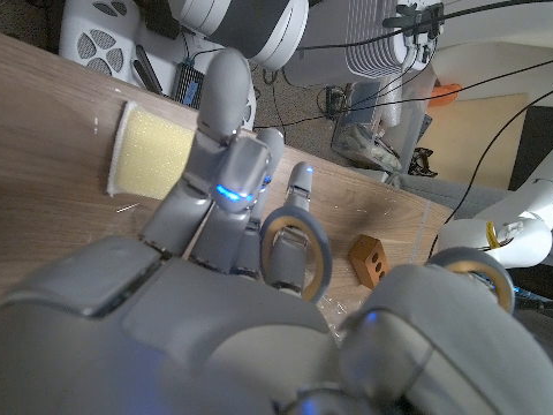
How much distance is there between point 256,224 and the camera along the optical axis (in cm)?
12.3

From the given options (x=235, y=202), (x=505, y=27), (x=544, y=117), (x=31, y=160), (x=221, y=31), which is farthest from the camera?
(x=544, y=117)

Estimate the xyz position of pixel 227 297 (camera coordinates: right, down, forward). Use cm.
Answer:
(-1.3, 2.3, 6.8)

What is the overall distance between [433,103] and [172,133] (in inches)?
84.25

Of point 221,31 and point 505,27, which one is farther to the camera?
point 505,27

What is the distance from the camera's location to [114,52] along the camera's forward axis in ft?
2.100

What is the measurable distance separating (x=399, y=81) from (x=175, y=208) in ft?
5.585

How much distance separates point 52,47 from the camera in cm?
75.4

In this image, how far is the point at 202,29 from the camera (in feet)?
1.533

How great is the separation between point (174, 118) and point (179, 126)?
0.018m

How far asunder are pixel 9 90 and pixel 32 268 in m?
0.133

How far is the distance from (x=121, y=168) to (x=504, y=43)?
1.916 metres

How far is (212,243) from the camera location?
0.091 metres

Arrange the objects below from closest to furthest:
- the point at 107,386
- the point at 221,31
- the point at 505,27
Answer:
the point at 107,386 < the point at 221,31 < the point at 505,27

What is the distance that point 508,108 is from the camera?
1634 mm

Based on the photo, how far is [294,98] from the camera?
1383 mm

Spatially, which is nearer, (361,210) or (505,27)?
(361,210)

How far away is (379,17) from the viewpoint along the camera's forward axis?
87.2 centimetres

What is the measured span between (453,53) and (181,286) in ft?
6.323

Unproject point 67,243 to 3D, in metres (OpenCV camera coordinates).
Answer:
(-0.191, 0.031, 0.228)

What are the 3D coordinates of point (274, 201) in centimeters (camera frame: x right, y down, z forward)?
(-0.3, -0.8, 36.6)

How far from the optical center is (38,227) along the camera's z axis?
0.214 m

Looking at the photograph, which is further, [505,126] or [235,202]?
[505,126]
